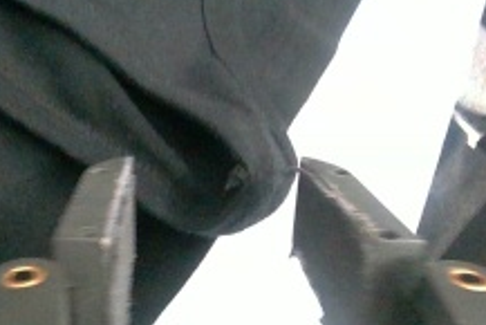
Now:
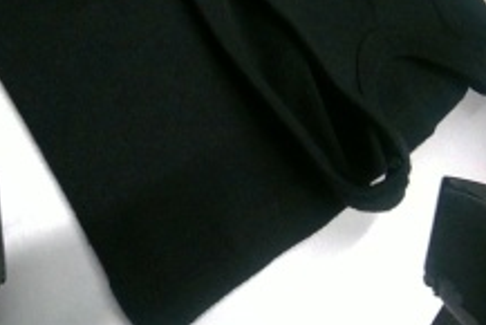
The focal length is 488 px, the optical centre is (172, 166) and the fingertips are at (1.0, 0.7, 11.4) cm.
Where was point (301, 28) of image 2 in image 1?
[81, 20]
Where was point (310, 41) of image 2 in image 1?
[97, 34]
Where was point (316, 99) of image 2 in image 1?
[129, 109]
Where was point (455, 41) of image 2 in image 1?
out of view
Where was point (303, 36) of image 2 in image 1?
[87, 32]
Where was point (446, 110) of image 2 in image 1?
[352, 9]
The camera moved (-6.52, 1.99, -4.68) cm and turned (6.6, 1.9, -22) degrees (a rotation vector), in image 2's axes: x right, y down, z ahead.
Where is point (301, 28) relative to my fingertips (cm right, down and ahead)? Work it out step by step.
Match in image 1: (81, 20)
Lens distortion: small
With the camera's turn undone = (81, 20) rotated by (-6.6, -1.9, 22) degrees = (117, 52)
Parallax in x = 117 - 301 = -184 px
Pixels from centre = 117 - 172 = -55 px
Depth = (focal length * move right - pixels from centre * move ahead) / parallax = (488 * (-6.52) - (-55) * (-4.68)) / (-184) = (-3181.76 - 257.4) / (-184) = -3439.16 / (-184) = 18.7 cm
Right of the camera = (x - centre x) * depth / focal length = (301 - 172) * 18.7 / 488 = 4.9 cm
Down from the camera = (y - centre y) * depth / focal length = (28 - 166) * 18.7 / 488 = -5.3 cm
From the fingertips = (right, down, depth) - fingertips = (4.9, -5.3, 18.7) - (1.0, 0.7, 11.4) = (3.9, -6.0, 7.3) cm
Is that point where the fingertips would close? no
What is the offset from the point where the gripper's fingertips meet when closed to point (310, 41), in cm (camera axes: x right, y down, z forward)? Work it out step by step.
Match in image 1: (97, 34)
Lens distortion: small
With the camera's turn undone = (97, 34) rotated by (-6.6, -1.9, 22) degrees = (126, 70)
Parallax in x = 126 - 310 = -184 px
Pixels from centre = 126 - 172 = -46 px
Depth = (focal length * move right - pixels from centre * move ahead) / parallax = (488 * (-6.52) - (-46) * (-4.68)) / (-184) = (-3181.76 - 215.28) / (-184) = -3397.04 / (-184) = 18.5 cm
Right of the camera = (x - centre x) * depth / focal length = (310 - 172) * 18.5 / 488 = 5.2 cm
Down from the camera = (y - centre y) * depth / focal length = (41 - 166) * 18.5 / 488 = -4.7 cm
From the fingertips = (right, down, depth) - fingertips = (5.2, -4.7, 18.5) - (1.0, 0.7, 11.4) = (4.2, -5.4, 7.1) cm
Is that point where the fingertips would close? no
